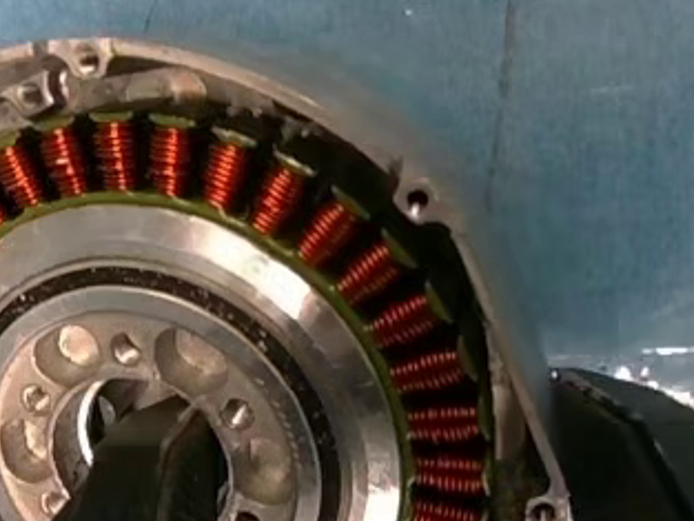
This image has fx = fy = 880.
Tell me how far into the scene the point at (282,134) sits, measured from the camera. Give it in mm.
95 millimeters
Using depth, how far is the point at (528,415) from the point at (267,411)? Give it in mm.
28 millimeters
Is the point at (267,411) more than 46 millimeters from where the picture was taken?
yes
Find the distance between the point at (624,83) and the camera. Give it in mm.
101 millimeters
